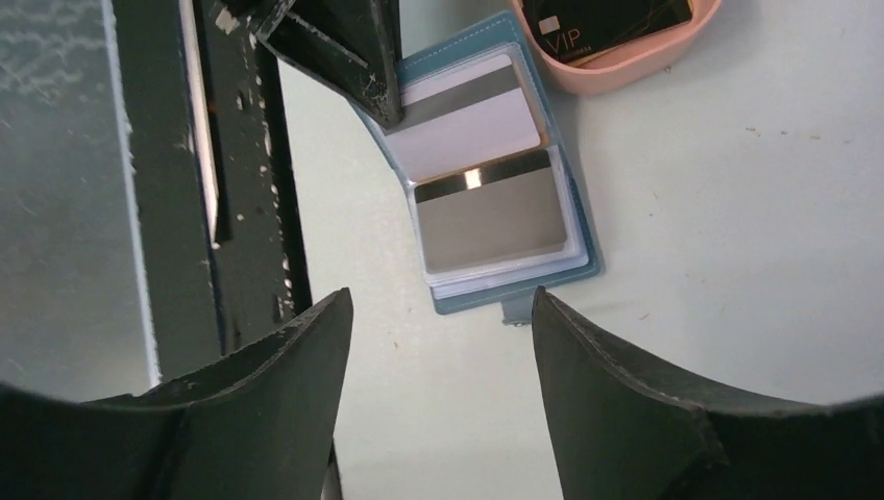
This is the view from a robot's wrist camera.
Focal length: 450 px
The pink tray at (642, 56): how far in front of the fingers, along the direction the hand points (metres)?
~0.15 metres.

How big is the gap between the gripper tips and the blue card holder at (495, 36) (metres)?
~0.14 metres.

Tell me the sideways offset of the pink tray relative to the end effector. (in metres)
0.11 metres to the right.

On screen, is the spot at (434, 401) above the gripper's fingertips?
No.

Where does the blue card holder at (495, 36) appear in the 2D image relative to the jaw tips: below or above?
Above.

